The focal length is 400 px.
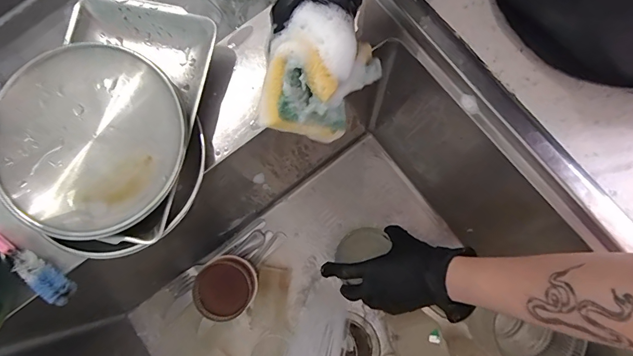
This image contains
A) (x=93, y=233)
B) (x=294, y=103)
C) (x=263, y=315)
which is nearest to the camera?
(x=294, y=103)

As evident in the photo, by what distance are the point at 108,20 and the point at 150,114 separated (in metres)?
0.10

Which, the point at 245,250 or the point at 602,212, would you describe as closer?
the point at 602,212

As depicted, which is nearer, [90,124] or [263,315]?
[90,124]

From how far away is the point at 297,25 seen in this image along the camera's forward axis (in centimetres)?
27.4

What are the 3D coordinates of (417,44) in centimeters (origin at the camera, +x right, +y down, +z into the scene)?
(9.4, -12.5, 37.7)

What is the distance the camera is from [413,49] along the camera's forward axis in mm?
382

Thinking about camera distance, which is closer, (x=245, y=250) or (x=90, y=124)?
(x=90, y=124)

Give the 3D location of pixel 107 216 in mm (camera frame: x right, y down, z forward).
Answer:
(-177, 33, 339)

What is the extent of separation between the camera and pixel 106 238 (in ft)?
1.10

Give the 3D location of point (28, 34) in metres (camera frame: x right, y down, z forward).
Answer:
(-0.521, -0.260, 0.714)

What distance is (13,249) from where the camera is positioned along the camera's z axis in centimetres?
35.5

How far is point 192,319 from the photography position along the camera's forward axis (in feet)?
2.07

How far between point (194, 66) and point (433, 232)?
42.7cm

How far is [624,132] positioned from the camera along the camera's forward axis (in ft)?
1.14

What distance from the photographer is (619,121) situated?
0.35 meters

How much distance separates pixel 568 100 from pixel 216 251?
0.51 metres

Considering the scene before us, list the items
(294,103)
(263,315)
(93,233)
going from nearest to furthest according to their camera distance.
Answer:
(294,103)
(93,233)
(263,315)

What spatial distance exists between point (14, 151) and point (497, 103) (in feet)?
1.38

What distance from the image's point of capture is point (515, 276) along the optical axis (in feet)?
1.14

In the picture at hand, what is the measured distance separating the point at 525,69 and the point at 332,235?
37.4 cm

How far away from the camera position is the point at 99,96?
0.36 m

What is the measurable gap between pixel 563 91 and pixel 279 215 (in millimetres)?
421
